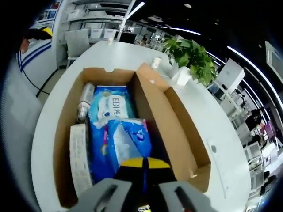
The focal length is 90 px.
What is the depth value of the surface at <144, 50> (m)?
1.006 metres
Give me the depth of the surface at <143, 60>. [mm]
640 millimetres
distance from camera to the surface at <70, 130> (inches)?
4.3 inches
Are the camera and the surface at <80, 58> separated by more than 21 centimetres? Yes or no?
yes
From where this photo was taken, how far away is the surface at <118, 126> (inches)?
5.2 inches
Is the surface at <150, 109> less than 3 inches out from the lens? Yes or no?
no
